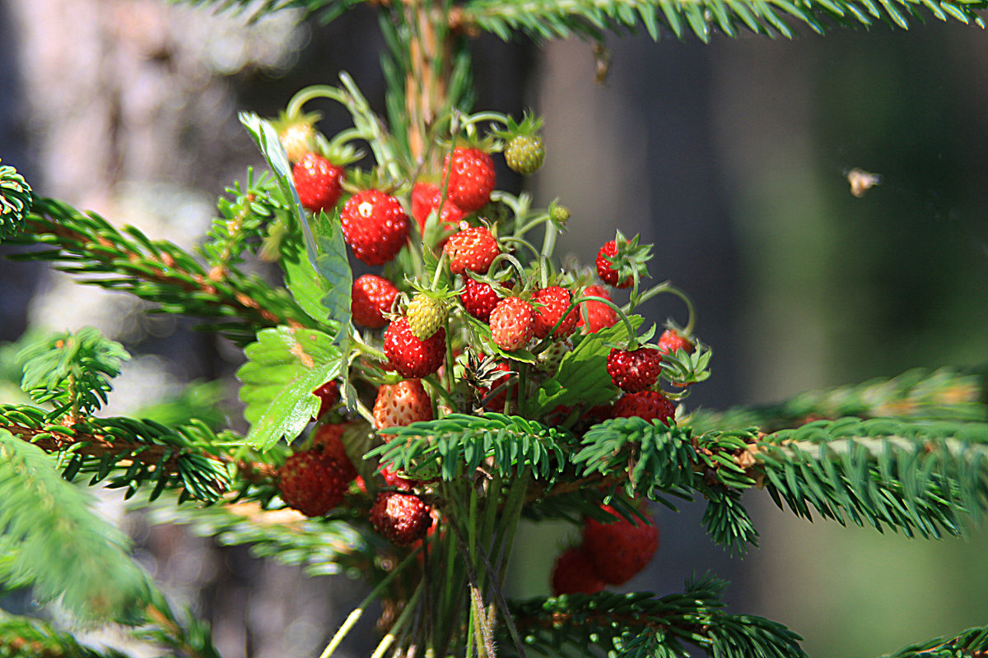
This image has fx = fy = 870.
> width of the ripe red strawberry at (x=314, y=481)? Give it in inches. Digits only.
0.5
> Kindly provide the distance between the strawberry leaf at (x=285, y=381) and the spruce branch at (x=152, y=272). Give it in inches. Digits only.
1.7
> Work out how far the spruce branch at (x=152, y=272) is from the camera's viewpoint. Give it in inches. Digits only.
6.6
